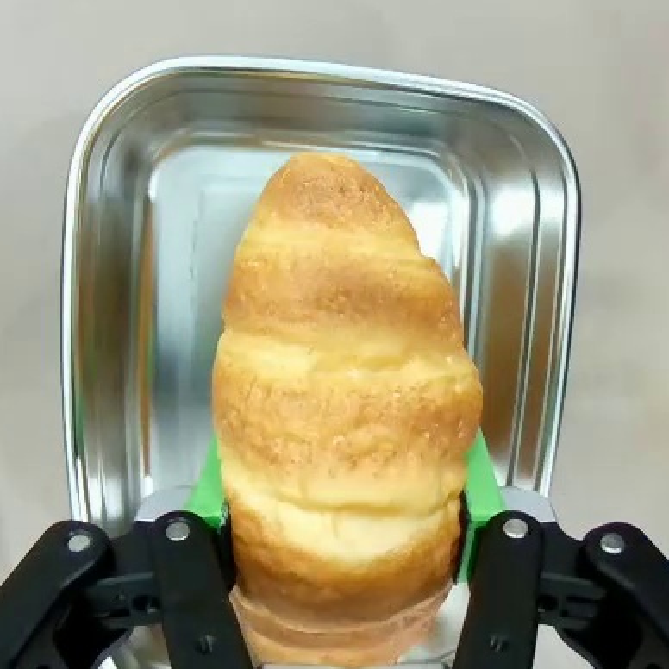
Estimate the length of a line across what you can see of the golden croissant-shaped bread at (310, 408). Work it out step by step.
Actual size ≈ 4.9 cm
Edges: (212, 408), (481, 408)
Size in the image = 481 - 212 = 269 px
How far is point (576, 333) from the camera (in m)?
0.22
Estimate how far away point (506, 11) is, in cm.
20.3
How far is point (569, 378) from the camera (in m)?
0.22
